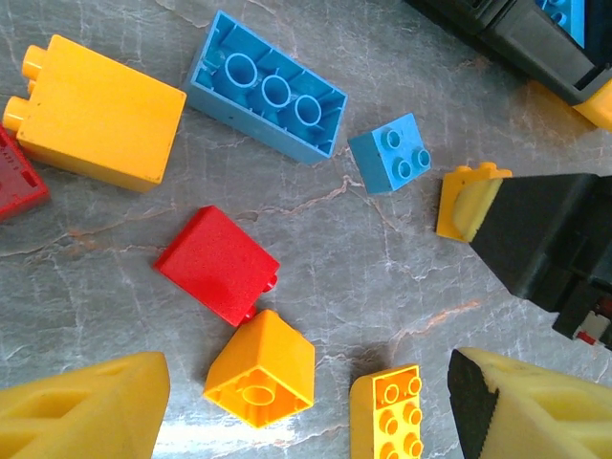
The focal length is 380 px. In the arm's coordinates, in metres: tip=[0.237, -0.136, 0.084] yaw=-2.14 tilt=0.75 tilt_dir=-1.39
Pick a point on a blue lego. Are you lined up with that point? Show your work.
Blue lego: pixel (243, 81)
Spot straight below the gripper: (206, 320)
Gap right in the picture ~ 0.010 m
Gap up in the picture ~ 0.096 m
Picture right, in the arm's axes = (cos(yaw), sin(yaw)) = (cos(-2.14), sin(-2.14)) = (-0.539, -0.842)
Picture up, in the arm's axes = (-sin(yaw), cos(yaw)) = (0.842, -0.539)
Move = gap right * picture right + gap up * picture up = 0.010 * (-0.539, -0.842) + 0.096 * (0.842, -0.539) = (0.075, -0.060) m
Target = tip + move = (0.237, -0.136) + (0.075, -0.060) = (0.312, -0.196) m
Distance to move = sqrt(0.075**2 + (-0.060)**2) = 0.096 m
Lined up (within 0.02 m)? 0.096 >= 0.02, so no
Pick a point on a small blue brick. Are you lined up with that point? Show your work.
Small blue brick: pixel (392, 157)
Spot straight below the gripper: (206, 320)
Gap right in the picture ~ 0.088 m
Gap up in the picture ~ 0.074 m
Picture right, in the arm's axes = (cos(yaw), sin(yaw)) = (cos(-2.14), sin(-2.14)) = (-0.539, -0.842)
Picture up, in the arm's axes = (-sin(yaw), cos(yaw)) = (0.842, -0.539)
Move = gap right * picture right + gap up * picture up = 0.088 * (-0.539, -0.842) + 0.074 * (0.842, -0.539) = (0.015, -0.114) m
Target = tip + move = (0.237, -0.136) + (0.015, -0.114) = (0.252, -0.250) m
Distance to move = sqrt(0.015**2 + (-0.114)**2) = 0.115 m
Lined up (within 0.02 m)? 0.115 >= 0.02, so no
